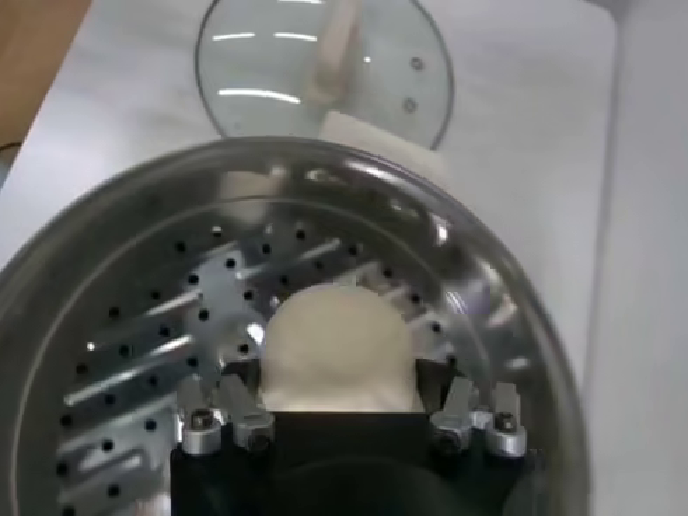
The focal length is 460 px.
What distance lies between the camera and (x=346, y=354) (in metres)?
0.21

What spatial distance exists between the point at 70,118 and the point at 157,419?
0.33m

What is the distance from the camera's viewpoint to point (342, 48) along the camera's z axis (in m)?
0.46

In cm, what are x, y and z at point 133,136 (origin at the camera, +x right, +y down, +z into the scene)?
(-20.8, -12.0, 44.0)

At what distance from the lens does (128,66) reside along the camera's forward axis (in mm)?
457

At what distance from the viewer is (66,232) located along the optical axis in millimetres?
205

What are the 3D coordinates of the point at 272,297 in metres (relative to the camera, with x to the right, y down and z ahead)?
(-0.045, 0.025, 0.284)

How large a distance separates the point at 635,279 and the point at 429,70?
0.31 m

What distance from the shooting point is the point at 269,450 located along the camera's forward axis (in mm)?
143

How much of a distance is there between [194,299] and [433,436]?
17.8 cm

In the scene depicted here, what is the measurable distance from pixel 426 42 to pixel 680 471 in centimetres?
47.6

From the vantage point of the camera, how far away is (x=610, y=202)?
20.99 inches

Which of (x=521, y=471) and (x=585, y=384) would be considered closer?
(x=521, y=471)

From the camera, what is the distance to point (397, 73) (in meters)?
0.52

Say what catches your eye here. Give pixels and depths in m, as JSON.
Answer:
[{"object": "perforated tray", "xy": [156, 324], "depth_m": 0.269}, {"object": "cream baozi", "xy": [332, 351], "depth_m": 0.210}]

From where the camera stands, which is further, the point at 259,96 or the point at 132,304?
the point at 259,96

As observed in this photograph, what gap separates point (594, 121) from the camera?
56.2cm

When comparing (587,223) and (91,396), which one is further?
(587,223)
